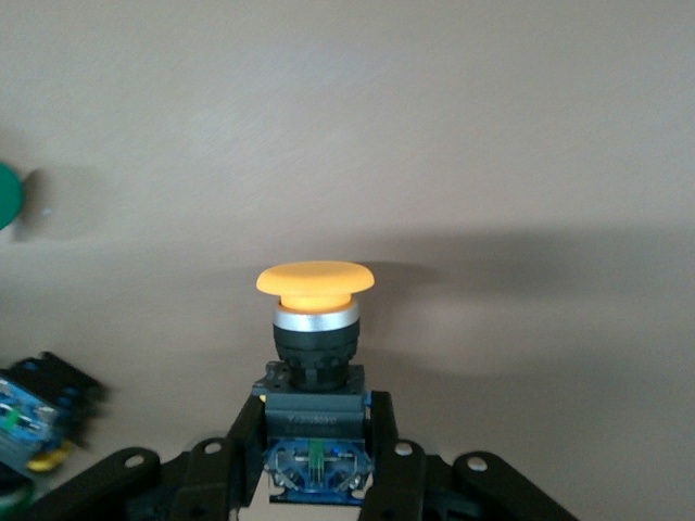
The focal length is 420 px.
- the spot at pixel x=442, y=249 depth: 184 millimetres
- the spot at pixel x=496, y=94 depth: 171 millimetres
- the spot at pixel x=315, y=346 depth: 129 millimetres
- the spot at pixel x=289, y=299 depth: 130 millimetres
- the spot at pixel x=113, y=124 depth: 190 millimetres
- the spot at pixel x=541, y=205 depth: 176 millimetres
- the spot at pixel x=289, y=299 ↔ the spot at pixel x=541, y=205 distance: 115 millimetres
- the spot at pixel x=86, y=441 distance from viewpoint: 221 millimetres
